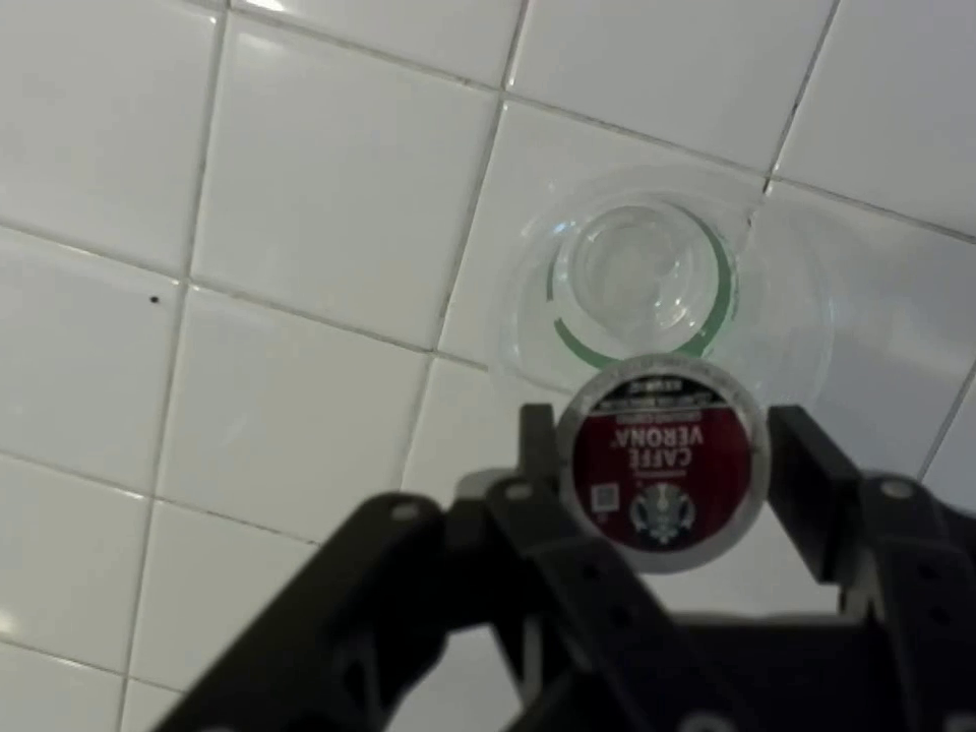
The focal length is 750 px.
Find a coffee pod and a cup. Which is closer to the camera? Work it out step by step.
Coffee pod: at (661, 463), depth ≈ 17.2 cm
Cup: at (644, 268), depth ≈ 31.4 cm
Depths: 17.2 < 31.4
Answer: coffee pod
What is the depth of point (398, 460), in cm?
35.1
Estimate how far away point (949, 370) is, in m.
0.32
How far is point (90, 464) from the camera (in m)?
0.36
